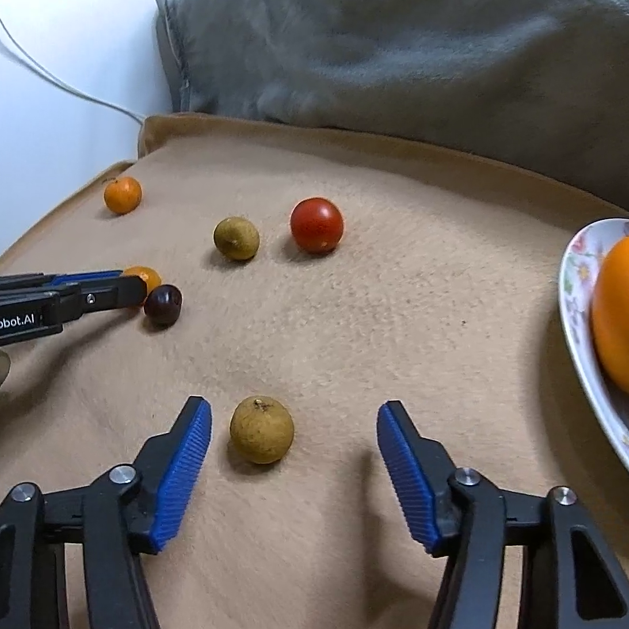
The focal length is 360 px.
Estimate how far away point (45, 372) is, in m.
0.19
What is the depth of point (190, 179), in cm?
30.3
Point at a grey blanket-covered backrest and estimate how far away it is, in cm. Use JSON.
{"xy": [378, 24], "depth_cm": 18.1}
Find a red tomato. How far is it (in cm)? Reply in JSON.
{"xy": [317, 227], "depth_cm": 19.3}
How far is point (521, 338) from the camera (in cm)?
14.5
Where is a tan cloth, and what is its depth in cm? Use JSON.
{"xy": [295, 585], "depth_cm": 10.0}
